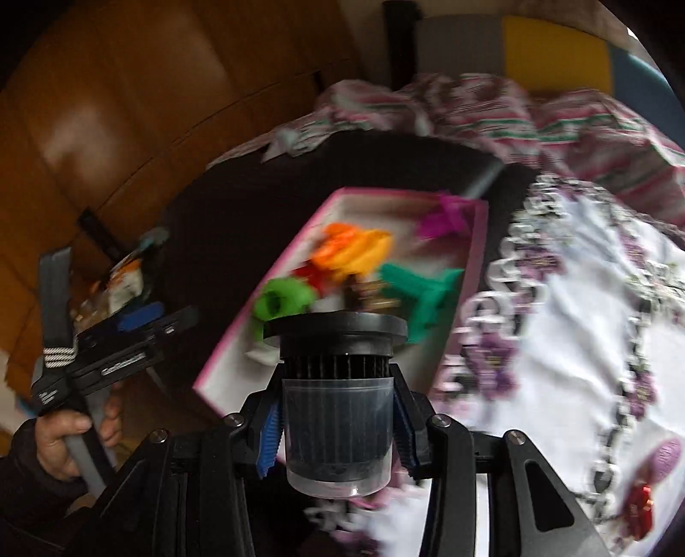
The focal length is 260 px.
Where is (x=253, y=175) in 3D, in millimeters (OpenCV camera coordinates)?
(-200, -299, 562)

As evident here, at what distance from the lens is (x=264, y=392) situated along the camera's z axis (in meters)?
0.095

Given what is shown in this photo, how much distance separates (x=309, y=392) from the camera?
0.280 ft

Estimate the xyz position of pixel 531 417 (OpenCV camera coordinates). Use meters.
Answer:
(0.148, 0.090, 0.144)

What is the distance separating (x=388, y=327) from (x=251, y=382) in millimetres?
185

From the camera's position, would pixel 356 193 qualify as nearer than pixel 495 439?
No

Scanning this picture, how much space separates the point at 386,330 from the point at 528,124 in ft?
2.145

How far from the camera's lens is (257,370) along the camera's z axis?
23.7 cm

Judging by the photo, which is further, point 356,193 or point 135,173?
point 135,173

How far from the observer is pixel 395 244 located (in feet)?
0.920

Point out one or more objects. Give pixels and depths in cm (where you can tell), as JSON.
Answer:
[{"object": "white embroidered cloth", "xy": [578, 321]}, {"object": "pink-rimmed tray", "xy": [240, 339], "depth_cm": 24.3}, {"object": "black filter cup", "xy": [338, 407], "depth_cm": 8.2}]

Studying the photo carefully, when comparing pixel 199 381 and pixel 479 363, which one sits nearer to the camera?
pixel 479 363

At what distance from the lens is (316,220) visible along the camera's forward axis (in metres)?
0.304

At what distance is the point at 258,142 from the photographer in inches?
28.69

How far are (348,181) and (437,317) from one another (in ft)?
0.954

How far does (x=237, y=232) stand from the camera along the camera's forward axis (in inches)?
16.32

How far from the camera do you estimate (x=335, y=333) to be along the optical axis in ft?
0.288
